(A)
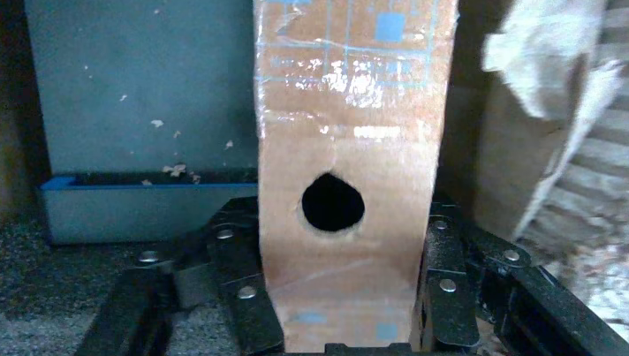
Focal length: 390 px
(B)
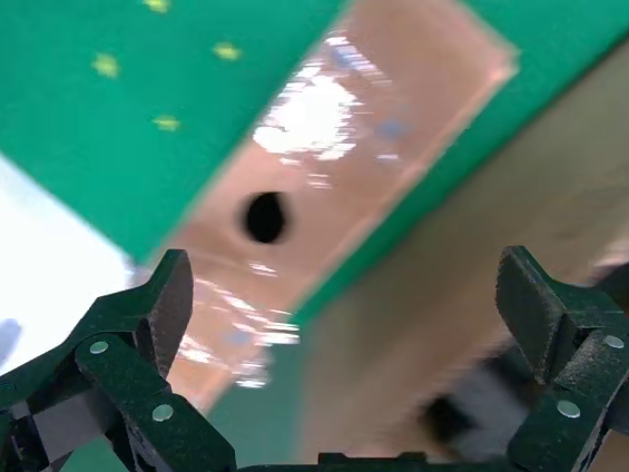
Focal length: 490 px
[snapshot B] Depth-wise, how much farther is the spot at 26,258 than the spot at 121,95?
7.2 cm.
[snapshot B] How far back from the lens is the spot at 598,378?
8.9 cm.
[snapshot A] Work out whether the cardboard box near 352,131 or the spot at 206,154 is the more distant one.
The spot at 206,154.
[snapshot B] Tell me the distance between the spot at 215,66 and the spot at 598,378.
35.6 cm.
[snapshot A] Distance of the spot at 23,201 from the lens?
24.5 cm.
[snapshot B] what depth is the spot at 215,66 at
38.0 cm.
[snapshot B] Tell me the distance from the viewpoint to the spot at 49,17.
37.6 cm.
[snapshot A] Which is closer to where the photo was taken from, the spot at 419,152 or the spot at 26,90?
The spot at 419,152.
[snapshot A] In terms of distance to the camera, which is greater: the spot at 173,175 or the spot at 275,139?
The spot at 173,175.
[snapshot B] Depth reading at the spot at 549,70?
35.5 cm.
